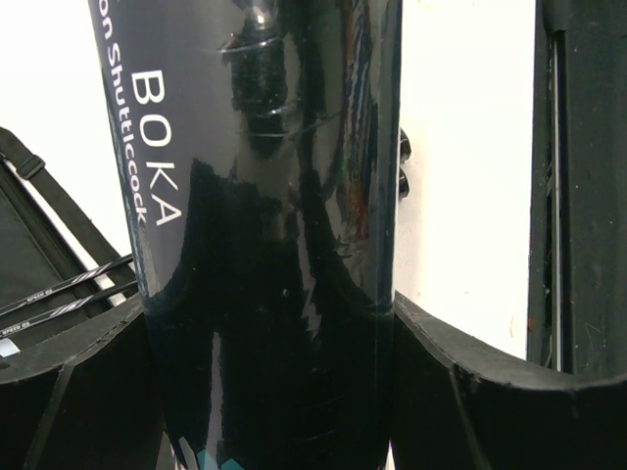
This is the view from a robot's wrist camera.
3D distance between the surface at x=70, y=99 and the surface at x=458, y=30:
381 millimeters
estimated 3D distance, the surface at x=486, y=402 to the surface at x=528, y=63:
412 millimeters
the surface at x=580, y=135 vs the surface at x=563, y=335 nearer:
the surface at x=563, y=335
the surface at x=579, y=162 z-depth:
349 millimeters
Euclidean the surface at x=579, y=162–the surface at x=580, y=135:
26 millimeters
